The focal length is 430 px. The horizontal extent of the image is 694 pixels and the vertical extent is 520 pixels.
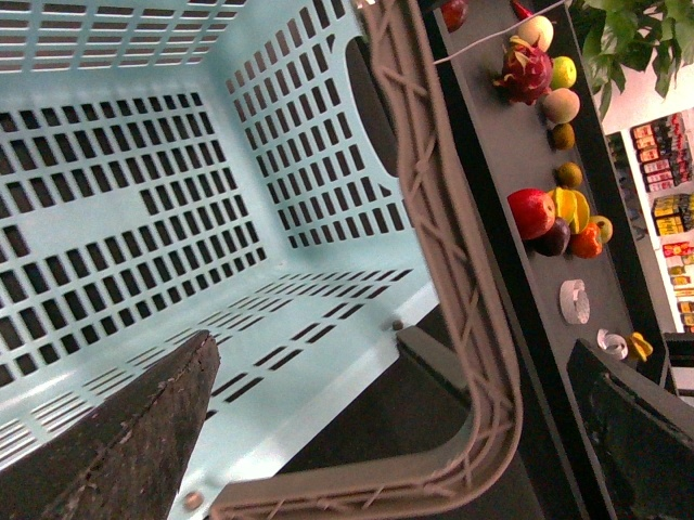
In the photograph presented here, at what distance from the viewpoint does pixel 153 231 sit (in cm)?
35.4

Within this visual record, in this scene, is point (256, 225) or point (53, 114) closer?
point (53, 114)

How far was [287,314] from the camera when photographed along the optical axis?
0.32 m

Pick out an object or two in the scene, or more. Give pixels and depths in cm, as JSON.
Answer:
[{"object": "brown handle", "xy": [455, 324], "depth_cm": 11.3}]

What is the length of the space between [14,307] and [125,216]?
98 mm

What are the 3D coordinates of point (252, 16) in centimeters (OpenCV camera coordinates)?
(-7.7, -20.2, 34.8)

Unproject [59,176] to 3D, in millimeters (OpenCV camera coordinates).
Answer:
(-209, -65, 311)

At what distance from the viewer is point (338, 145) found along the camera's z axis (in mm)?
357

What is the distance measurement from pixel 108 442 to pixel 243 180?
37.6 centimetres

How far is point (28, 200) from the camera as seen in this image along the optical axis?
11.65 inches

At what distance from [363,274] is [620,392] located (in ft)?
0.90

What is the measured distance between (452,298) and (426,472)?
0.05 m

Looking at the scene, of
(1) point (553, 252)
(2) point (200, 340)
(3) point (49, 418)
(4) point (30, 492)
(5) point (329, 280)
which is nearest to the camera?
(4) point (30, 492)

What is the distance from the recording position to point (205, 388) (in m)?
0.10

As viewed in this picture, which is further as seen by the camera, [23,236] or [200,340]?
[23,236]

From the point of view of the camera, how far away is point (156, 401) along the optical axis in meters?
0.07

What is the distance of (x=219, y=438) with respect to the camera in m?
0.19

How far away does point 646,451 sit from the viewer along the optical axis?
76 millimetres
